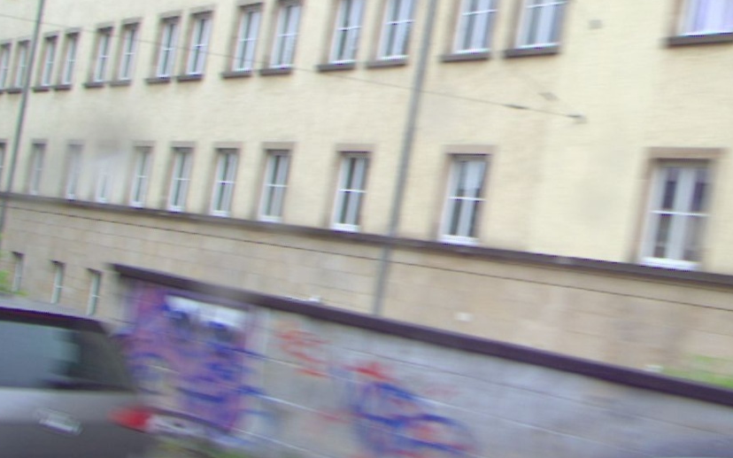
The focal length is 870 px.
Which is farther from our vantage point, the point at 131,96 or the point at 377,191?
the point at 131,96

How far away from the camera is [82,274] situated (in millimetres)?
30397

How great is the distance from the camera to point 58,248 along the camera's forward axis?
105ft

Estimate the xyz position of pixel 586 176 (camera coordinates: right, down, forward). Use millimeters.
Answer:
(4024, -951, 15755)

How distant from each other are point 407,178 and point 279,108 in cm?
554

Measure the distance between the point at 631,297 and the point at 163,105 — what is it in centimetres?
1789

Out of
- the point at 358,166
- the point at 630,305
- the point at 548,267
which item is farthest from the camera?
the point at 358,166

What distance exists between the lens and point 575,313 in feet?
50.2

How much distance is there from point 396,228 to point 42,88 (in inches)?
804

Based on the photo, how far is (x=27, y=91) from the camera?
3612cm

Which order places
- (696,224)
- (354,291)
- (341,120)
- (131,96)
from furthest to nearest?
1. (131,96)
2. (341,120)
3. (354,291)
4. (696,224)

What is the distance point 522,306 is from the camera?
1628cm

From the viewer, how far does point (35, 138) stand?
35003 millimetres

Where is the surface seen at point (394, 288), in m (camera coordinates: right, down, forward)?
(0.63, 1.23, 19.09)

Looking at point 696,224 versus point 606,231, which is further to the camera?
point 696,224

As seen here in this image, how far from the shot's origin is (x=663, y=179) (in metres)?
14.8

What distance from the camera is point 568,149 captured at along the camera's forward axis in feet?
53.1

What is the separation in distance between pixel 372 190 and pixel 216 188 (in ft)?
22.3

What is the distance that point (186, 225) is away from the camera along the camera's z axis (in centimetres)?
2593

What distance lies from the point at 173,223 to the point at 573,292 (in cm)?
1431

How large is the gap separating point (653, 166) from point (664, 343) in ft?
9.80

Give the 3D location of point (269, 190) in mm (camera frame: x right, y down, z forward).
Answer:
(-2408, -922, 23777)

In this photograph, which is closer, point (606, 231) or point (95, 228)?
point (606, 231)
